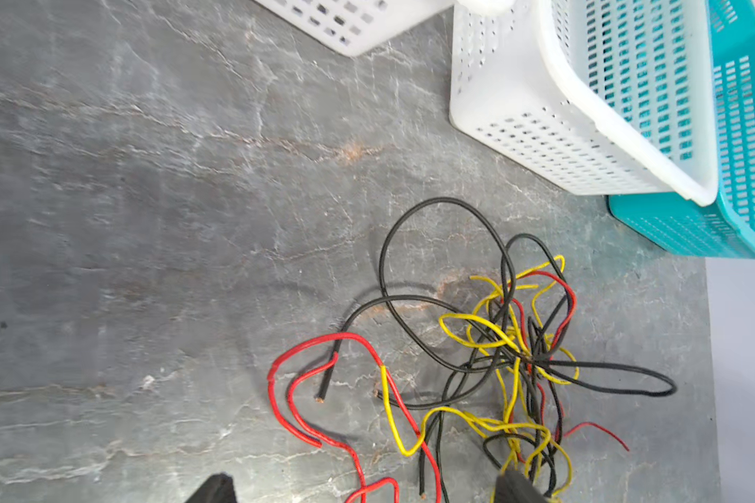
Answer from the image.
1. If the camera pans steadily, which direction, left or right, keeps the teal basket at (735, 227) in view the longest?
Right
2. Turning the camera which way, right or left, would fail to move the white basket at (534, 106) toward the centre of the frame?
Left
